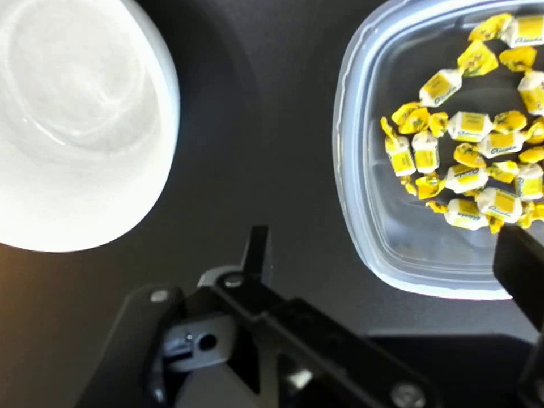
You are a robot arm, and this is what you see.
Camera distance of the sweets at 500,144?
about 9.3 inches

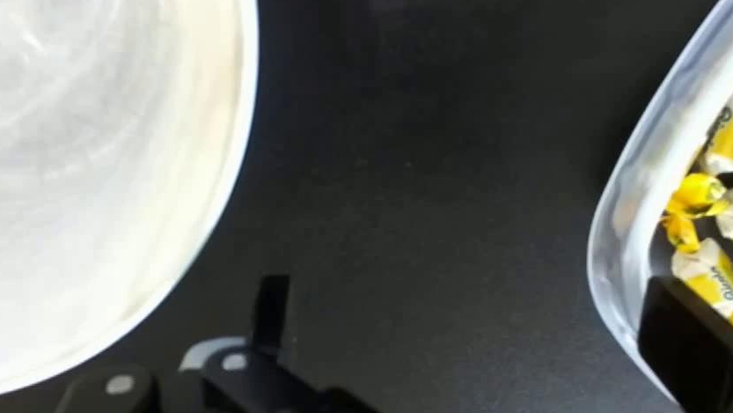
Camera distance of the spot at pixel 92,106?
about 7.4 inches

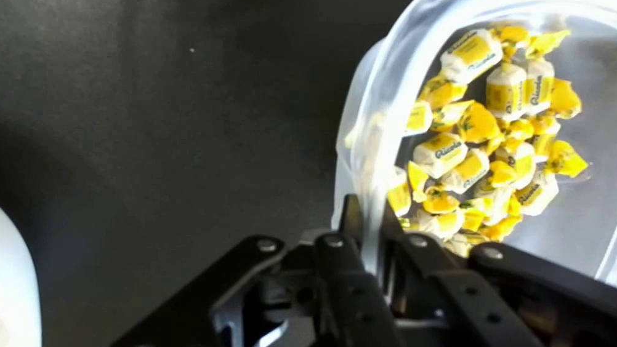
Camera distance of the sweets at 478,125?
about 8.7 inches

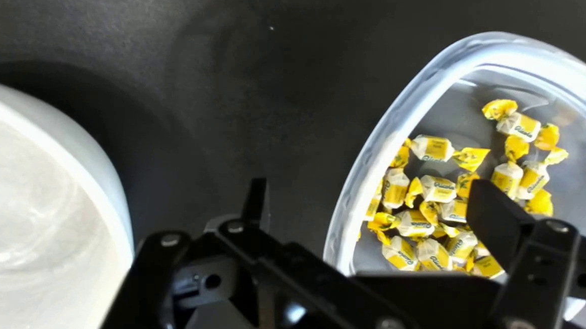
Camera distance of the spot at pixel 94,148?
about 6.7 inches

